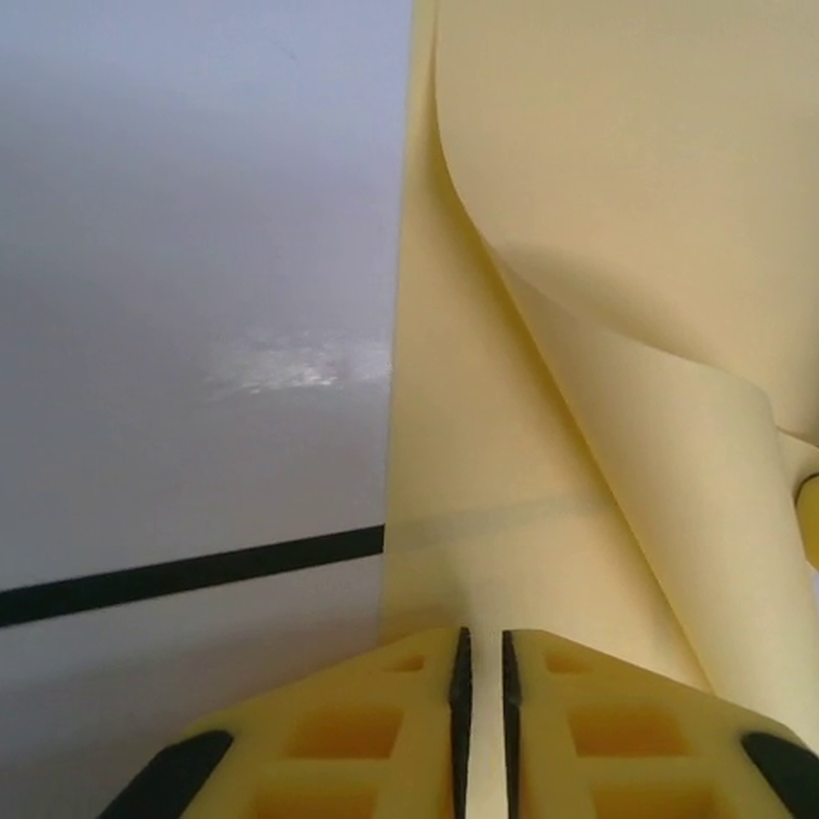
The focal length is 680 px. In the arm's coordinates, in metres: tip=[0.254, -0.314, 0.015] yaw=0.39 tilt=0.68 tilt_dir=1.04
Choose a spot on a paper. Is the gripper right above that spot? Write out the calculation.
Paper: at (618, 256)
Where the gripper would land: (466, 645)
Error right in the image ~ 0.027 m
Error up in the image ~ 0.059 m
Image right, in the arm's axes = (cos(yaw), sin(yaw)) = (cos(0.39), sin(0.39)) = (0.925, 0.380)
Image up, in the arm's axes = (-sin(yaw), cos(yaw)) = (-0.380, 0.925)
Move = error right * image right + error up * image up = 0.027 * (0.925, 0.380) + 0.059 * (-0.380, 0.925) = (0.003, 0.065) m
Goal = tip + move = (0.254, -0.314) + (0.003, 0.065) = (0.257, -0.249) m
Length of the move = sqrt(0.003**2 + 0.065**2) = 0.065 m
Lined up (within 0.02 m)? 0.065 >= 0.02, so no
